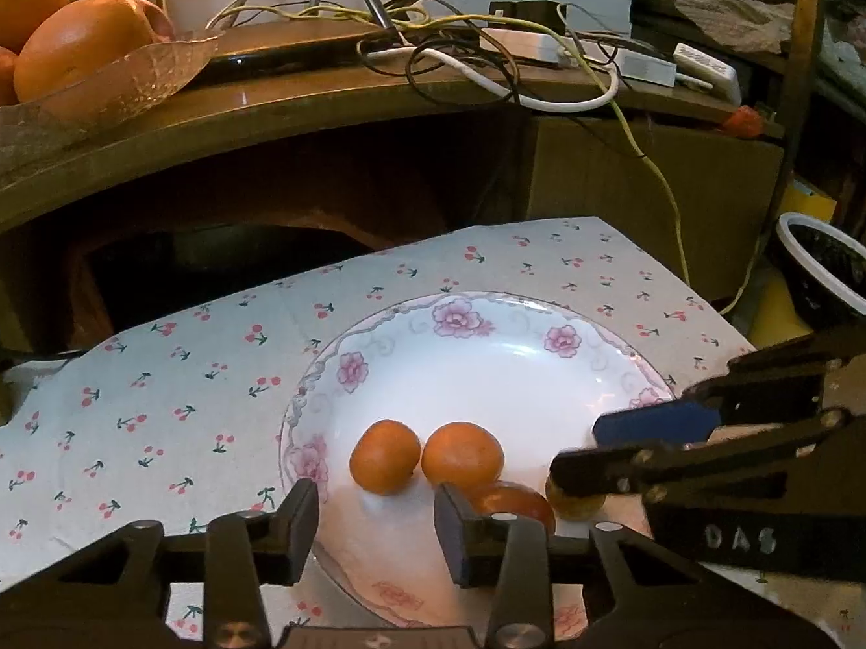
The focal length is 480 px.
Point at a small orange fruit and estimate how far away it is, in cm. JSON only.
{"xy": [385, 455], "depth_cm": 18.9}
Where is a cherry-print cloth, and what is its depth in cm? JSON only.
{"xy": [165, 420], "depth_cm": 24.3}
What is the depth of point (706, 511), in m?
0.096
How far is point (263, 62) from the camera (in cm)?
30.4
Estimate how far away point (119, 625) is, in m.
0.054
